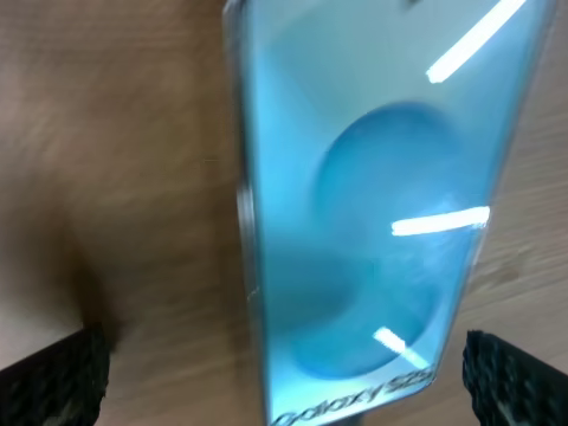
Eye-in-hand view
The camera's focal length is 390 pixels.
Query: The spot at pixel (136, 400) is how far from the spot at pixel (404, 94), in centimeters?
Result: My estimate is 11.3 cm.
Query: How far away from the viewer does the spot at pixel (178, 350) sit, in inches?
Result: 4.4 in from the camera.
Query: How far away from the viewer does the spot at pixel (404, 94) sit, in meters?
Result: It's roughly 0.081 m from the lens.
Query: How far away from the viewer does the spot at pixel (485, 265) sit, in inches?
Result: About 5.6 in from the camera.
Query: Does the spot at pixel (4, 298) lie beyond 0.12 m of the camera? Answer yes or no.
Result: No
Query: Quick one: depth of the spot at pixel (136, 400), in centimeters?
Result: It's roughly 11.6 cm from the lens.
